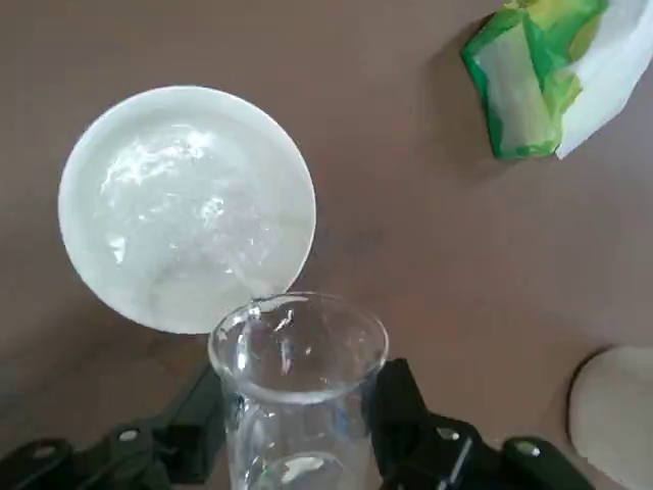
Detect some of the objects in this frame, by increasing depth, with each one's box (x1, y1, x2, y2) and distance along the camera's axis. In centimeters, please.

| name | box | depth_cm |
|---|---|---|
| white round object | [58, 87, 315, 334] | 22.2 |
| green tissue pack | [461, 0, 653, 159] | 26.4 |
| white round object | [568, 347, 653, 490] | 37.4 |

